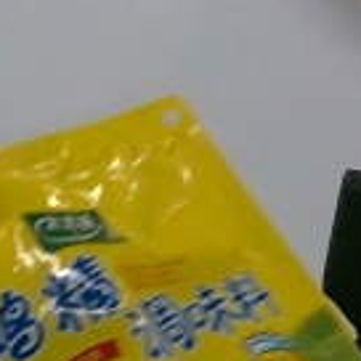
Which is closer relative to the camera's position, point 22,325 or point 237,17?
point 22,325

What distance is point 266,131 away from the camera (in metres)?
0.288

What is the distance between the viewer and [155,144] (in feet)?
0.771

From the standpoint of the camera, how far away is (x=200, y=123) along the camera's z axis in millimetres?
276

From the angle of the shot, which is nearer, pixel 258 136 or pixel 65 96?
pixel 65 96

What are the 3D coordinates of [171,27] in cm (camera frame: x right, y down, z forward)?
(-0.6, -8.3, 32.0)

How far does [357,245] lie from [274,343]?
100 mm

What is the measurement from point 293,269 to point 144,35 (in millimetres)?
152

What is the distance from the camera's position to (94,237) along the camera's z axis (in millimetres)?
194

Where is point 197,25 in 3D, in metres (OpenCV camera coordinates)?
(0.008, -0.086, 0.330)

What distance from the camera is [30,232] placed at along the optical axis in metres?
0.185

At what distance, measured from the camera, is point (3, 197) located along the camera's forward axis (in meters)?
0.191

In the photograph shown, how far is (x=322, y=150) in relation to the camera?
0.957 feet

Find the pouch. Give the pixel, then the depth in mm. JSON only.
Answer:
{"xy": [141, 330], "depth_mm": 172}

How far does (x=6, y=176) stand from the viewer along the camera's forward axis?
0.198 m

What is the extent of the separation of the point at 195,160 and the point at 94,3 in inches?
5.02

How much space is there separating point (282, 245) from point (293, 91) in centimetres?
11.5

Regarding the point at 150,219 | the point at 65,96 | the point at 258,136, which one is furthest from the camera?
the point at 258,136
